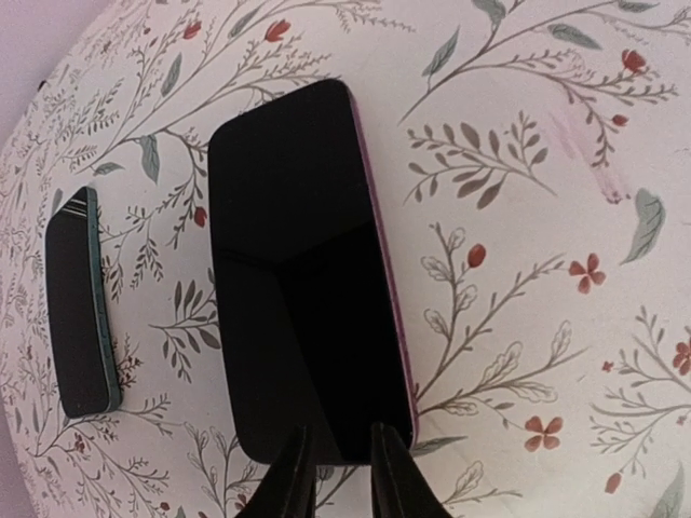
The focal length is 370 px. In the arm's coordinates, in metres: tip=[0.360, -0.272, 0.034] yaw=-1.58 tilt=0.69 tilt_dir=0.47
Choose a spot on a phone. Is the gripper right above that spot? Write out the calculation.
Phone: pixel (315, 356)
Where the gripper would land: (365, 421)
Offset right in the image ≈ -0.017 m
Offset up in the image ≈ 0.021 m
Image right, in the arm's axes = (cos(yaw), sin(yaw)) = (cos(-1.58), sin(-1.58)) = (-0.009, -1.000)
Image up, in the arm's axes = (-sin(yaw), cos(yaw)) = (1.000, -0.009)
Move = offset right · image right + offset up · image up = -0.017 · (-0.009, -1.000) + 0.021 · (1.000, -0.009) = (0.021, 0.017) m
Goal = tip + move = (0.360, -0.272) + (0.021, 0.017) = (0.381, -0.255) m
Length of the move = √(0.021² + 0.017²) = 0.027 m
Lined up (within 0.02 m)? 0.027 ≥ 0.02, so no
